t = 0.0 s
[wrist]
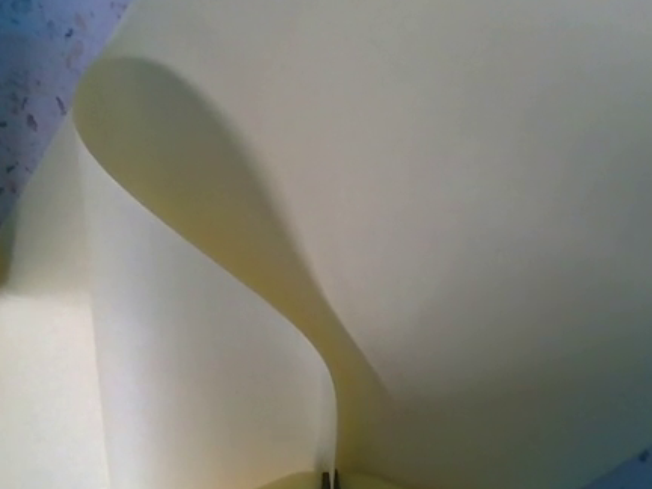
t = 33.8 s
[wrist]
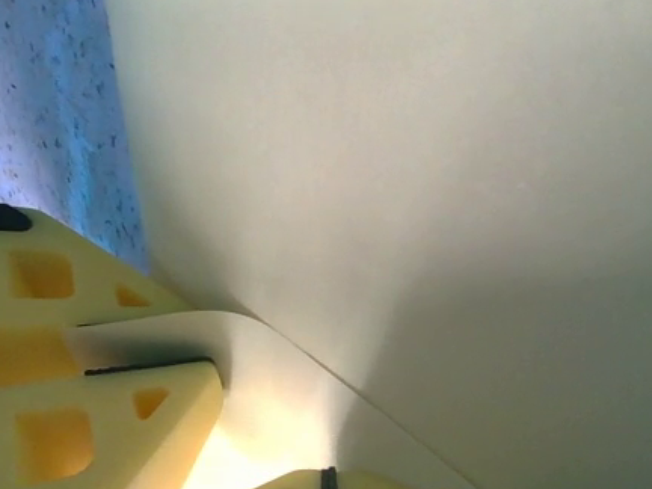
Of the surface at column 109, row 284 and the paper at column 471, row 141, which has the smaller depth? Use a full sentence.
Of the surface at column 109, row 284 and the paper at column 471, row 141, the camera is closer to the paper at column 471, row 141.

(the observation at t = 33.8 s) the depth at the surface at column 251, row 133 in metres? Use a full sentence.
The camera's distance to the surface at column 251, row 133 comes out to 0.084 metres.

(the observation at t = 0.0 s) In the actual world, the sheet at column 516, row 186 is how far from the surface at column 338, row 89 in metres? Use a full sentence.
The distance separating the sheet at column 516, row 186 and the surface at column 338, row 89 is roughly 0.027 metres.

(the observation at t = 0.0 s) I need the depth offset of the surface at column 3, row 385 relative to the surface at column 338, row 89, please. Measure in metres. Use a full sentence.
Along the optical axis, the surface at column 3, row 385 lies beyond the surface at column 338, row 89 by 0.035 metres.

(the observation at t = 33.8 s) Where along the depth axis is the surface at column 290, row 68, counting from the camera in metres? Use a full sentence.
The surface at column 290, row 68 sits 0.075 metres from the camera.

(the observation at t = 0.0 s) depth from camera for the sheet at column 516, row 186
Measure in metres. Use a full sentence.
The distance between the lens and the sheet at column 516, row 186 is 0.076 metres.

